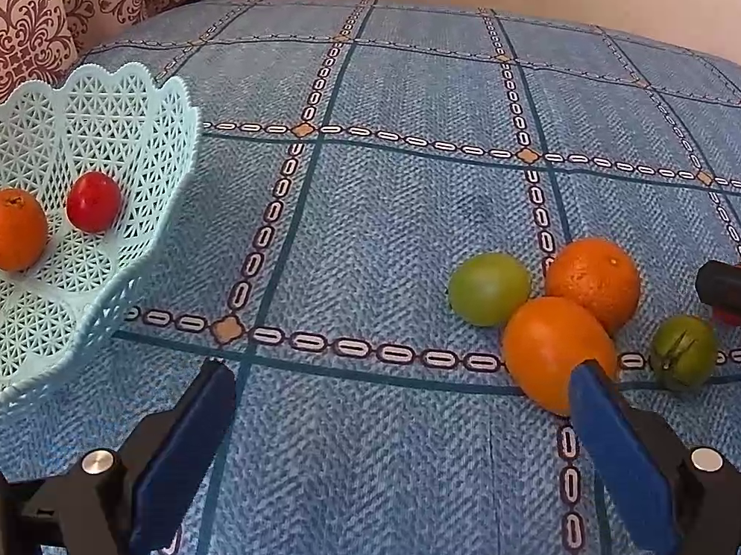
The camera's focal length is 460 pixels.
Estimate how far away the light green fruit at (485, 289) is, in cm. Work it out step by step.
Physical size ≈ 2.9 cm
Edge pixels: (460, 316), (516, 258)
Apparent size = √((516 − 460)² + (316 − 258)²) = 81 px
Depth = focal length × physical size / apparent size = 460 × 2.9 / 81 = 16.5 cm
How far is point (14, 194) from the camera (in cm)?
15.5
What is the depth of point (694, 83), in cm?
35.9
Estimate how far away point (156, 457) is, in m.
0.070
